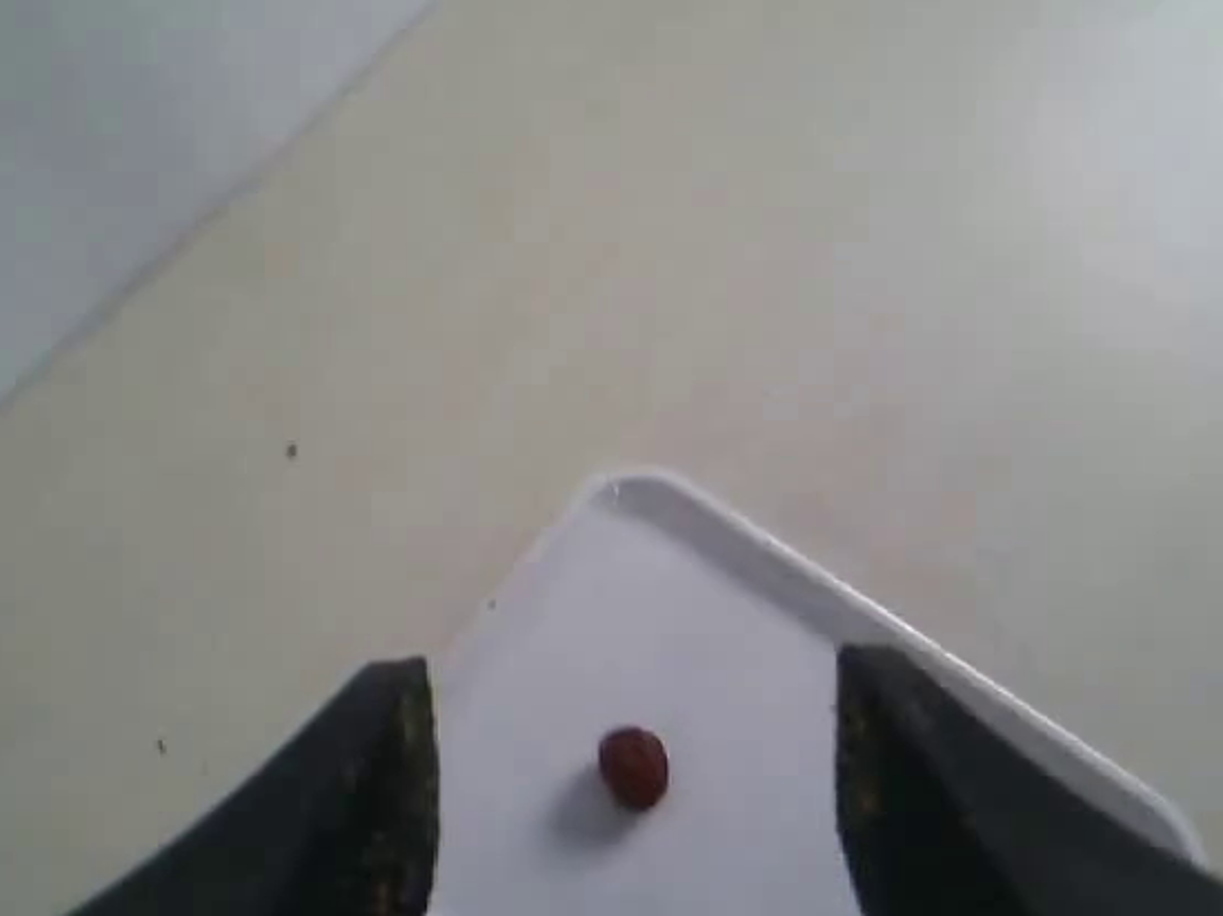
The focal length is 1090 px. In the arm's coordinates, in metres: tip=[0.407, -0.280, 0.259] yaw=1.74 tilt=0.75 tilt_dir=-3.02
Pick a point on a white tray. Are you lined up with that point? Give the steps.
White tray: at (657, 614)
Going straight down, the gripper lands at: (581, 844)
Offset right in the image ≈ 0.027 m
Offset up in the image ≈ 0.082 m
Image right, in the arm's axes = (cos(yaw), sin(yaw)) = (cos(1.74), sin(1.74)) = (-0.168, 0.986)
Image up, in the arm's axes = (-sin(yaw), cos(yaw)) = (-0.986, -0.168)
Move = offset right × image right + offset up × image up = 0.027 × (-0.168, 0.986) + 0.082 × (-0.986, -0.168) = (-0.085, 0.013) m
Target = tip + move = (0.407, -0.280) + (-0.085, 0.013) = (0.322, -0.267) m
Length of the move = √((-0.085)² + 0.013²) = 0.086 m
Lined up (within 0.02 m)? 0.086 ≥ 0.02, so no
